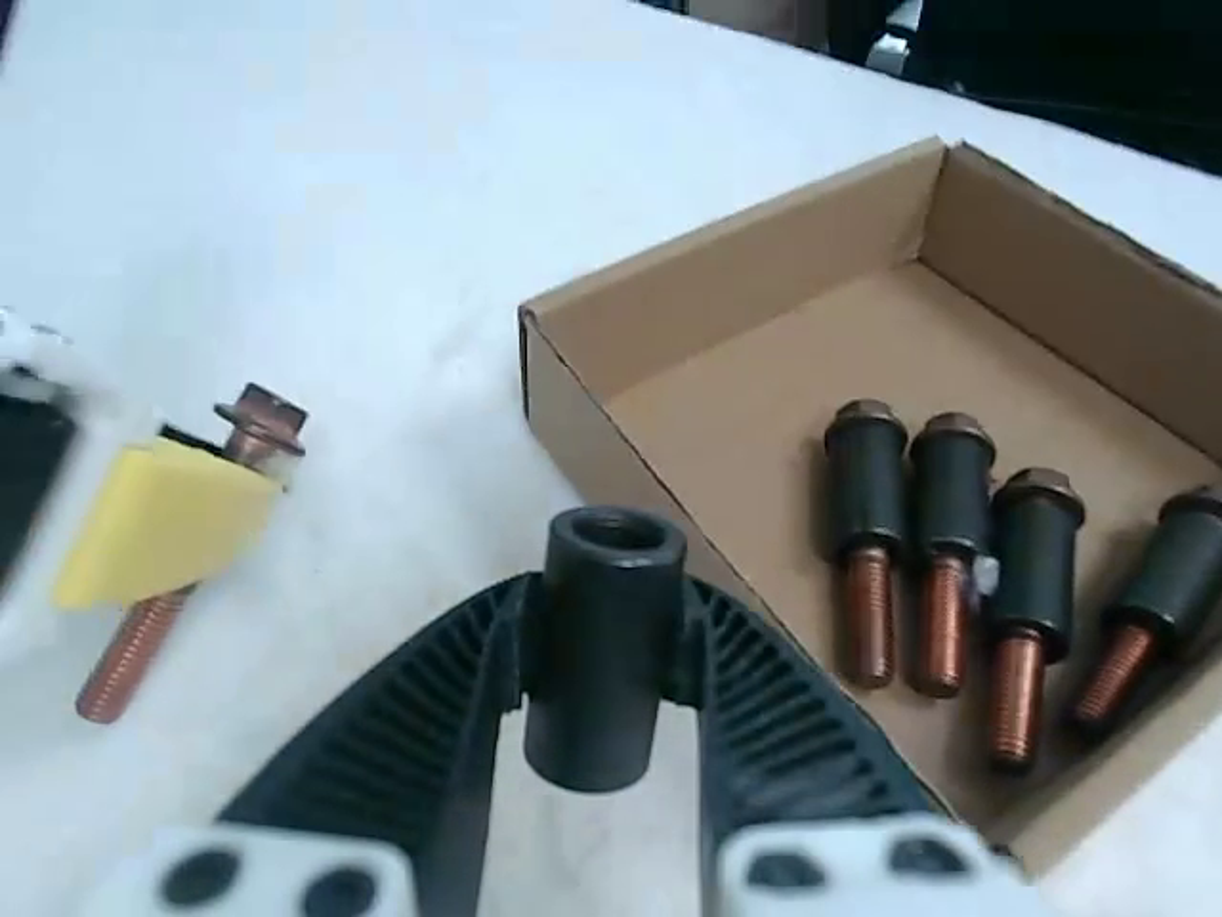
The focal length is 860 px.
**Question:** Can you tell how far the short black cylindrical sleeve @ (608, 667) is from the camera?
**Answer:** 11.6 cm

**Question:** What's the minimum gripper opening that fits around the short black cylindrical sleeve @ (608, 667)?
**Answer:** 2.1 cm

**Question:** Determine the length of the short black cylindrical sleeve @ (608, 667).
**Answer:** 4.0 cm

